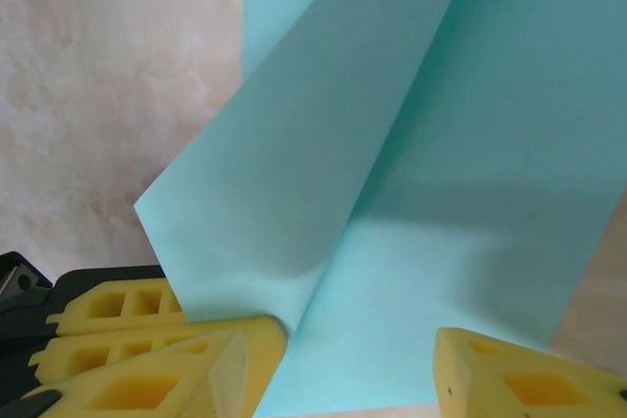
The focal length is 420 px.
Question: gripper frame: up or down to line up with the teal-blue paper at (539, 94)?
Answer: up

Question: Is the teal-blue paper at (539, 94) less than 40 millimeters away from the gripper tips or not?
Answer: no

